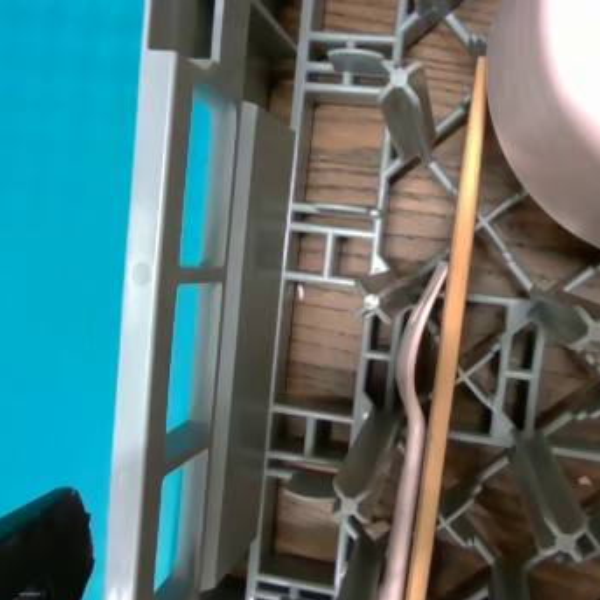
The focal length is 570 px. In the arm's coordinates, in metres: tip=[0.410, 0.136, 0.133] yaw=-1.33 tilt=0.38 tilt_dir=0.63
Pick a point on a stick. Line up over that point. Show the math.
Stick: at (453, 315)
Where the gripper would land: (402, 391)
Offset right in the image: about 0.017 m
Offset up in the image: about 0.027 m
Image right, in the arm's axes = (cos(yaw), sin(yaw)) = (cos(-1.33), sin(-1.33)) = (0.238, -0.971)
Image up, in the arm's axes = (-sin(yaw), cos(yaw)) = (0.971, 0.238)
Move = offset right * image right + offset up * image up = 0.017 * (0.238, -0.971) + 0.027 * (0.971, 0.238) = (0.030, -0.010) m
Target = tip + move = (0.410, 0.136) + (0.030, -0.010) = (0.440, 0.126) m
Length of the move = sqrt(0.030^2 + (-0.010)^2) = 0.032 m
Lined up already (within 0.02 m)? 0.032 >= 0.02, so no
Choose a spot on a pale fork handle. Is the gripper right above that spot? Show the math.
Pale fork handle: at (410, 464)
Where the gripper would land: (402, 391)
Offset right in the image: about 0.004 m
Offset up in the image: about -0.023 m
Image right, in the arm's axes = (cos(yaw), sin(yaw)) = (cos(-1.33), sin(-1.33)) = (0.238, -0.971)
Image up, in the arm's axes = (-sin(yaw), cos(yaw)) = (0.971, 0.238)
Move = offset right * image right + offset up * image up = 0.004 * (0.238, -0.971) + (-0.023) * (0.971, 0.238) = (-0.021, -0.009) m
Target = tip + move = (0.410, 0.136) + (-0.021, -0.009) = (0.389, 0.127) m
Length of the move = sqrt((-0.021)^2 + (-0.009)^2) = 0.023 m
Lined up (within 0.02 m)? 0.023 >= 0.02, so no
